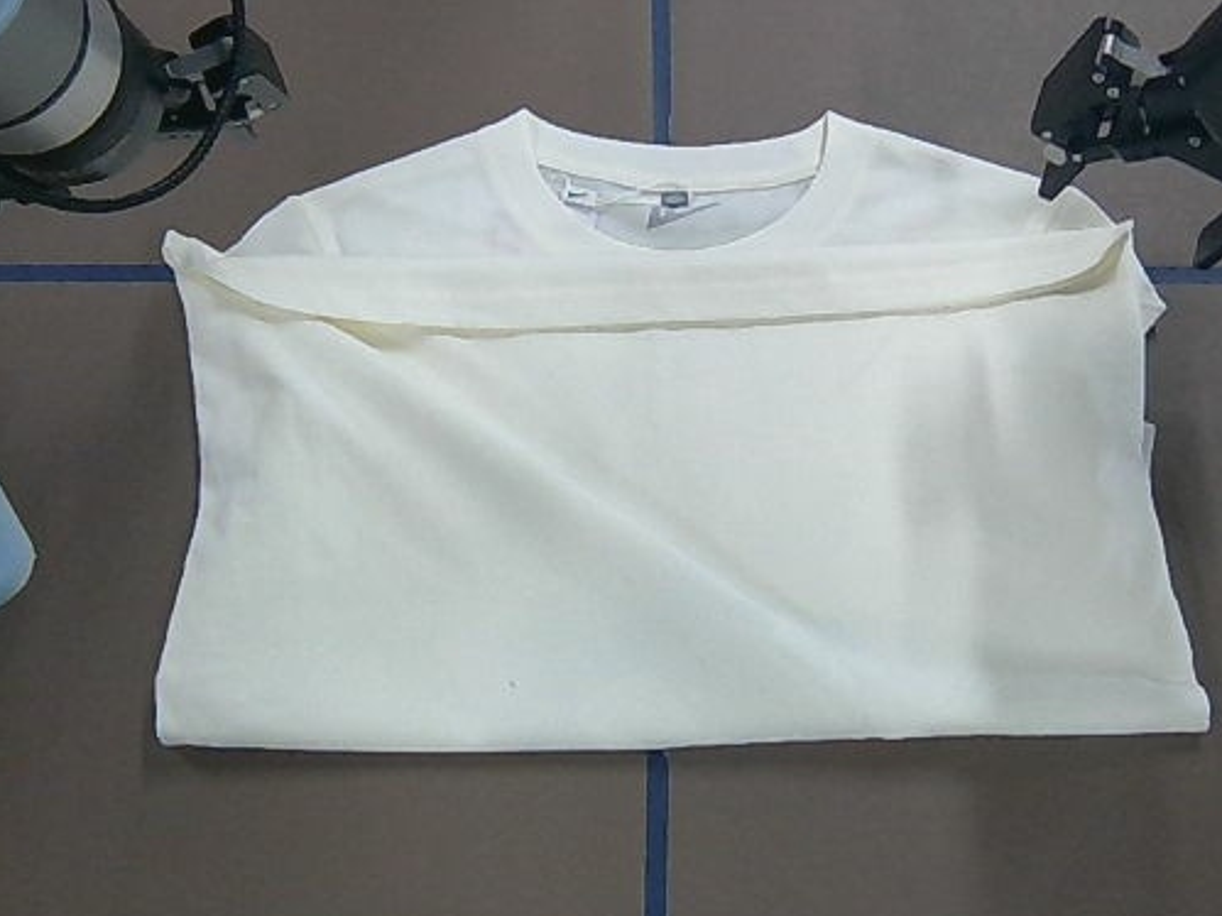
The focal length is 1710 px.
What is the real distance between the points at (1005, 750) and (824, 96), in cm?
36.8
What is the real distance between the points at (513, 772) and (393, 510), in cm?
13.8
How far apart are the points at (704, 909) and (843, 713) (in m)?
0.110
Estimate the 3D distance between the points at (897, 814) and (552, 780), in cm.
16.2
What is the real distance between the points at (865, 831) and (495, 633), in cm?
19.7
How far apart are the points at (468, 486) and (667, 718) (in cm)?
14.8
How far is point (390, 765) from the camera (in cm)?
80.8
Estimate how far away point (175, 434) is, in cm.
86.3
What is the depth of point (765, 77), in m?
0.941
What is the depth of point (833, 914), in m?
0.786
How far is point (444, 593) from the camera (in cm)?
82.0
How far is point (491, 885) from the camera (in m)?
0.789
